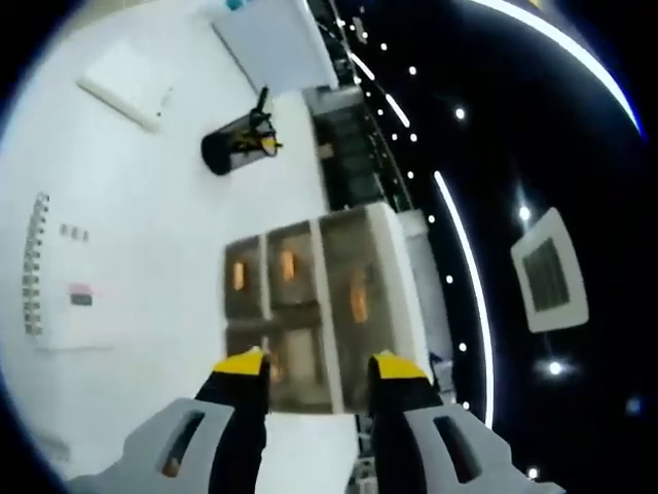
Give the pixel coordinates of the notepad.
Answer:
(123, 84)

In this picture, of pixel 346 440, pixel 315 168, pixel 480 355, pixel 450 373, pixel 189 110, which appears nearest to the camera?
pixel 189 110

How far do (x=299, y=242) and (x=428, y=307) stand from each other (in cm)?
524.5

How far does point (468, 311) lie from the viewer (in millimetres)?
3648

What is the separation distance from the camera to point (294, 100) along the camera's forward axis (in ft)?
3.619

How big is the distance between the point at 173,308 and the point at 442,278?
5.430 m

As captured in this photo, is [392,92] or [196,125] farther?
[392,92]

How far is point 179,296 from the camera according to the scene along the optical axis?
7.78 inches

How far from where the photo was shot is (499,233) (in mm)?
2337

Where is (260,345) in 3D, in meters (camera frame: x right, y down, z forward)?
(-0.071, 0.104, 0.229)

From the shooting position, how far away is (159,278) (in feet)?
0.578

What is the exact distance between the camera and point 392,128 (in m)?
4.459

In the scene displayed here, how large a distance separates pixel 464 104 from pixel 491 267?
8.243 feet

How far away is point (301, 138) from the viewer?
3.396 feet

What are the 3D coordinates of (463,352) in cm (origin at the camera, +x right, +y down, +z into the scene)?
(310.0, 215.5, 373.1)

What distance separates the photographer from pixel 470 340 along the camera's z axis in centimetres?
352.5

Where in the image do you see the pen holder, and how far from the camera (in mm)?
[240,145], 271 mm

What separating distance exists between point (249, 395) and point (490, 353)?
392.7cm

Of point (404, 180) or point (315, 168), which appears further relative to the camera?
point (404, 180)
